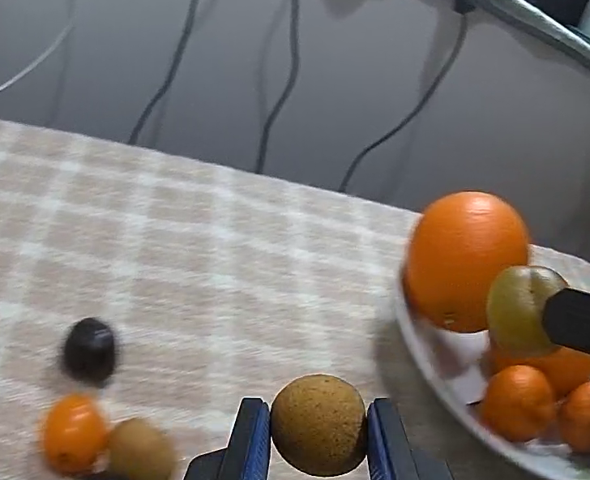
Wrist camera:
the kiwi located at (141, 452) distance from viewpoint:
14.7 centimeters
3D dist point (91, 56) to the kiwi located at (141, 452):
41.6 centimeters
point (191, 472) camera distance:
8.9 centimeters
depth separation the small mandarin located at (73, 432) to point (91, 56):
29.7 centimeters
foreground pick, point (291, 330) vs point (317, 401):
point (317, 401)
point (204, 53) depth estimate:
46.3 centimeters
